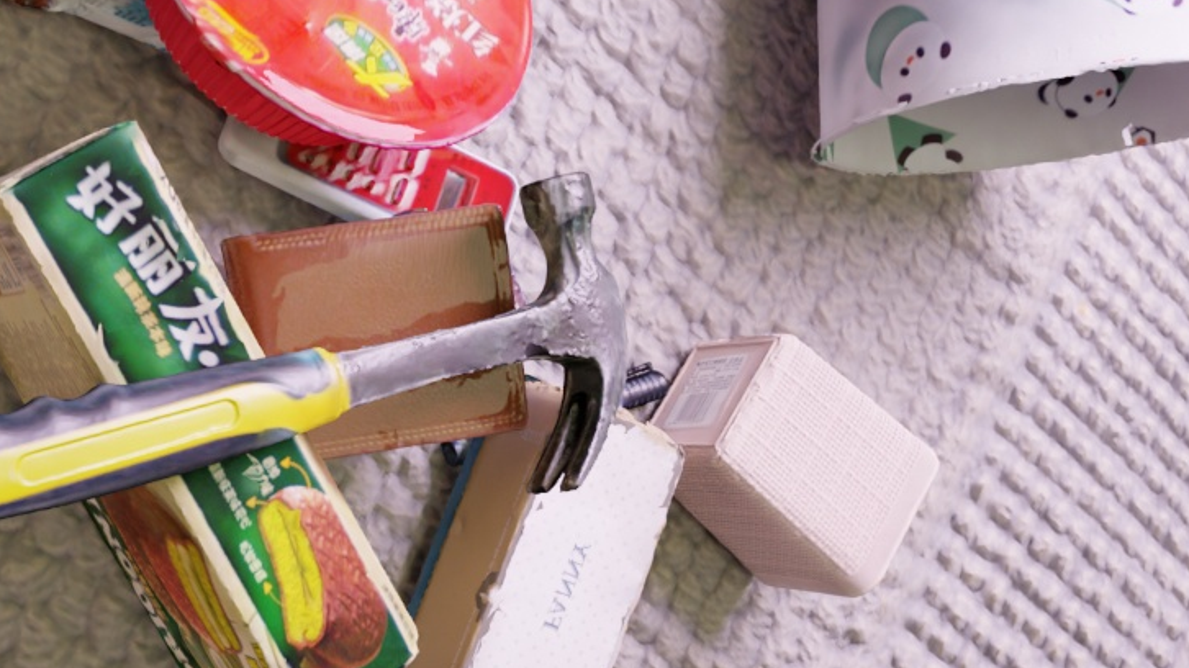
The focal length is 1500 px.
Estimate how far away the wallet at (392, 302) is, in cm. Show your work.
Edge pixels: (236, 304), (511, 269)
Actual size ≈ 11.9 cm
Size in pixels = √((511 - 236)² + (304 - 269)²) = 277 px
Distance = focal length × actual size / size in pixels = 1500 × 11.9 / 277 = 64.4 cm
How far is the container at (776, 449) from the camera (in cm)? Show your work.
Edge pixels: (675, 376), (894, 557)
Actual size ≈ 14.3 cm
Size in pixels = √((894 - 675)² + (557 - 376)²) = 284 px
Distance = focal length × actual size / size in pixels = 1500 × 14.3 / 284 = 75.5 cm
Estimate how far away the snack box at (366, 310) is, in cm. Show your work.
Edge pixels: (230, 293), (514, 293)
Actual size ≈ 12.9 cm
Size in pixels = 514 - 230 = 284 px
Distance = focal length × actual size / size in pixels = 1500 × 12.9 / 284 = 68.1 cm
